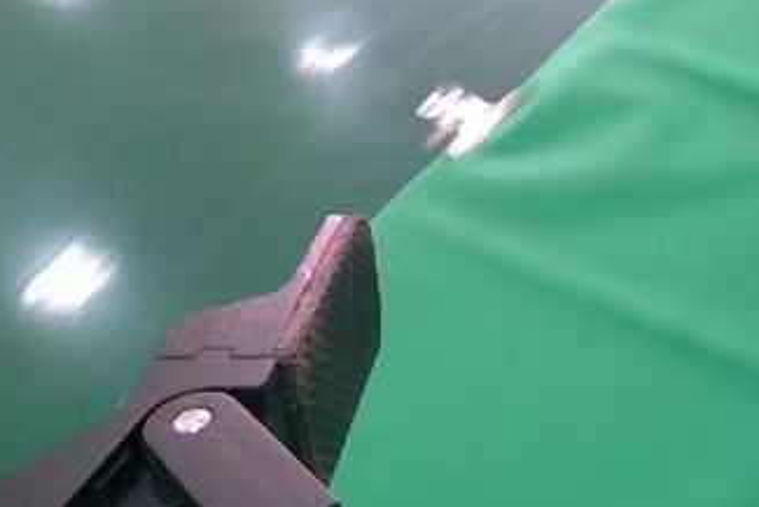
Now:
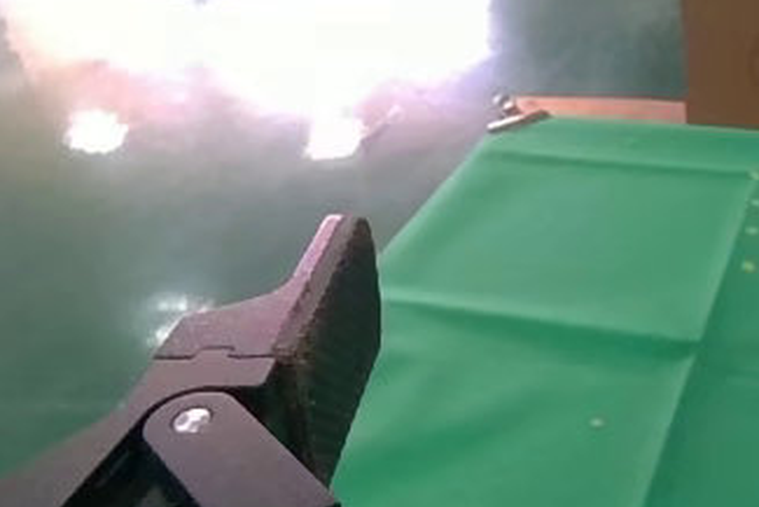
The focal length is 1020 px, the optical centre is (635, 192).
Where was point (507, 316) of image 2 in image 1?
[745, 81]
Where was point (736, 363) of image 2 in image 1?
out of view
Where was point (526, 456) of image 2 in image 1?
[757, 221]
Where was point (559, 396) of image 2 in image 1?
out of view
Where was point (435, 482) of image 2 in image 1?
[663, 226]
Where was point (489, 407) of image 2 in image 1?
[721, 166]
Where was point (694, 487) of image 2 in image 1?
out of view
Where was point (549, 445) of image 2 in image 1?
out of view
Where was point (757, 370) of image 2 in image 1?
out of view
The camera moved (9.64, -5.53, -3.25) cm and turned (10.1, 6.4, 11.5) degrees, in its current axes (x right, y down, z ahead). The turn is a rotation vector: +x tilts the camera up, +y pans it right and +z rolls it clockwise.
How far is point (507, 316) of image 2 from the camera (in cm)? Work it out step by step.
In image 1: (745, 81)
Lens distortion: small
Corrected for the turn = (745, 81) rotated by (-10.1, -6.4, -11.5) degrees = (625, 252)
Shift in x = 625 - 507 = 118 px
Pixels from centre = 625 - 635 = -10 px
Depth = (focal length * move right - pixels from centre * move ahead) / shift = (1020 * 9.64 - (-10) * (-3.25)) / 118 = (9832.8 - 32.5) / 118 = 9800.3 / 118 = 83.1 cm
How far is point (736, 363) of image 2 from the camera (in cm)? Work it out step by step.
In image 1: out of view, so can't triangulate
Estimated depth ~ 79.9 cm
